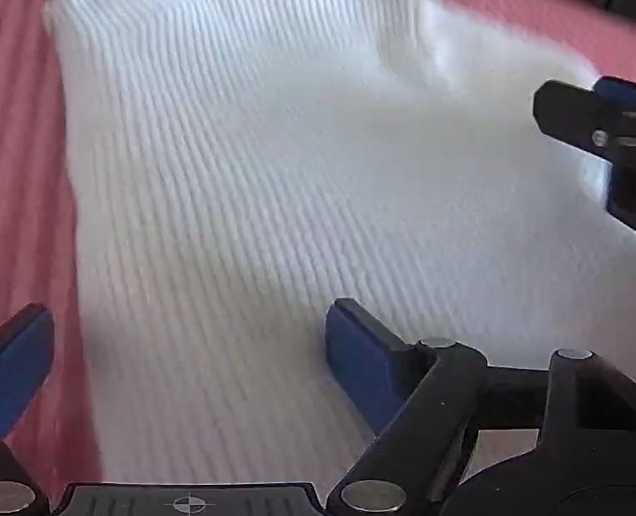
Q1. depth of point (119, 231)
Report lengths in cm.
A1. 20.7 cm.

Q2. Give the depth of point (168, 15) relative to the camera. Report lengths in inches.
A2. 11.0 in.

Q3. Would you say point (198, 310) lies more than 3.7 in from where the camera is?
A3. Yep.

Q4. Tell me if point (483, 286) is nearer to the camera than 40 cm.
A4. Yep.

